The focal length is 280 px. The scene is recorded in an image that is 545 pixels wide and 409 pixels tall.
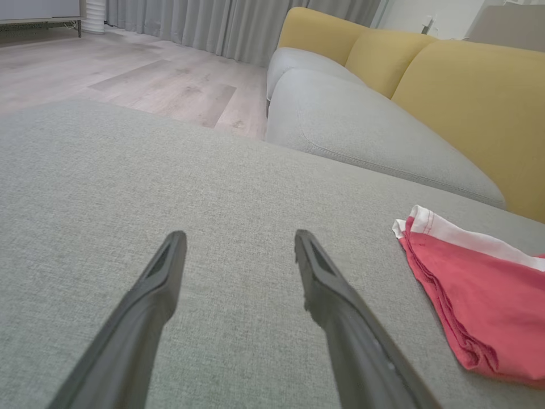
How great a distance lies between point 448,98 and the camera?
1.130 metres

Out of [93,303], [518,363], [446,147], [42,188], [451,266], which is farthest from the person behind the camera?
[446,147]

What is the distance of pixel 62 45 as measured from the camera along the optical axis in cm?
193.7

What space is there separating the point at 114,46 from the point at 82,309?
292.6cm

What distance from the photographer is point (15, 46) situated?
5.296 ft

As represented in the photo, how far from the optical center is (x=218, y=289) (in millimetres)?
183

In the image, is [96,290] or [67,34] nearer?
[96,290]

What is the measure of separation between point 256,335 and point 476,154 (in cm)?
100.4

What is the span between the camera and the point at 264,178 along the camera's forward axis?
318mm

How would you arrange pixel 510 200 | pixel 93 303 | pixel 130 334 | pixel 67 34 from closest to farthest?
1. pixel 130 334
2. pixel 93 303
3. pixel 510 200
4. pixel 67 34

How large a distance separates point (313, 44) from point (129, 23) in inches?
89.25

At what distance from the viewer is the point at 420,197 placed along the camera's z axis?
1.331 ft

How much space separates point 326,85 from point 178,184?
100.9 centimetres

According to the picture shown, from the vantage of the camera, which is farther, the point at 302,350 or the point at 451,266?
the point at 451,266

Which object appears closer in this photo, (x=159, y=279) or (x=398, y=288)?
(x=159, y=279)

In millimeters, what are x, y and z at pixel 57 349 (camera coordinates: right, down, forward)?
(-112, 76, 127)

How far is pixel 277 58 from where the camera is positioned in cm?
213.8

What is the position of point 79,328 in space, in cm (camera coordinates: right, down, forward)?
(-10.7, 6.9, 13.8)

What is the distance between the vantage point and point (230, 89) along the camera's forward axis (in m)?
2.161

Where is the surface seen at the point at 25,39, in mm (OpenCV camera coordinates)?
(-1815, -1231, 1820)

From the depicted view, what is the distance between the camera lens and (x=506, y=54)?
37.75 inches

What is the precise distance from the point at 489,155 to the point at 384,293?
2.841ft

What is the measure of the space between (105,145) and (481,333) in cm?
37.7
